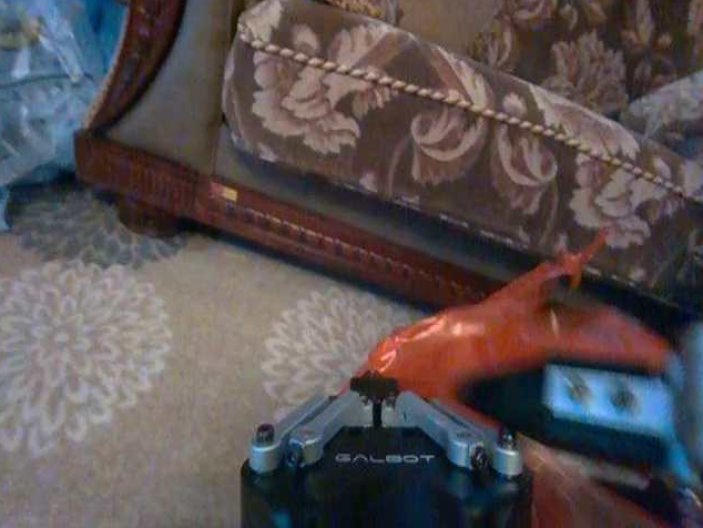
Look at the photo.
nearer of pixel (49, 317) and pixel (447, 19) ... pixel (49, 317)
direct distance pixel (442, 42)–pixel (332, 179) ... 88.2 cm
further back: pixel (52, 462) or pixel (332, 179) ... pixel (332, 179)
closest between pixel (144, 246) and pixel (591, 172) ... pixel (591, 172)
measured distance pixel (52, 462) to pixel (49, 317) ... 22.2 cm
pixel (447, 19) / pixel (591, 172) distance ... 84.5 cm
